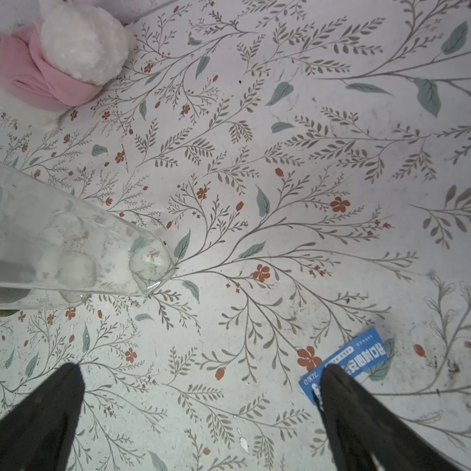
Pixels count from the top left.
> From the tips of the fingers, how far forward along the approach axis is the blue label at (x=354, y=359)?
83mm
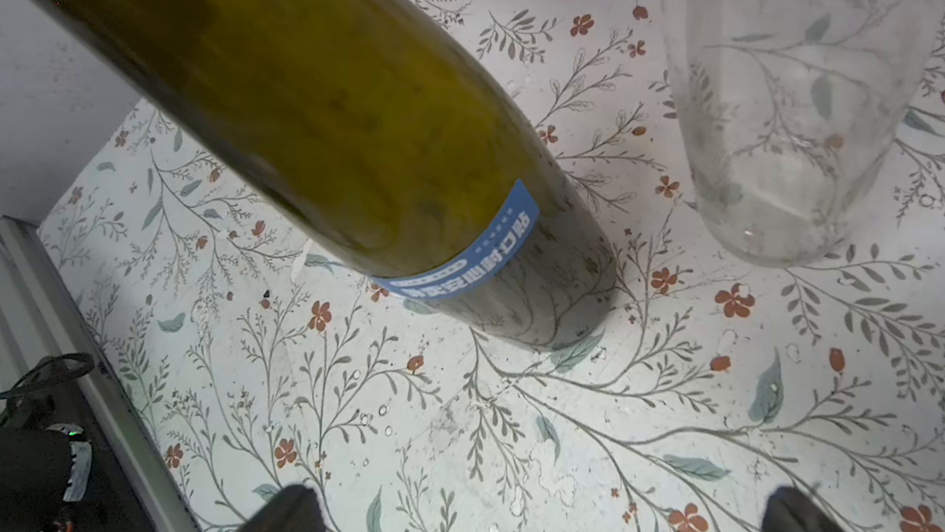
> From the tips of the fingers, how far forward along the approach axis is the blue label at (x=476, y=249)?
78mm
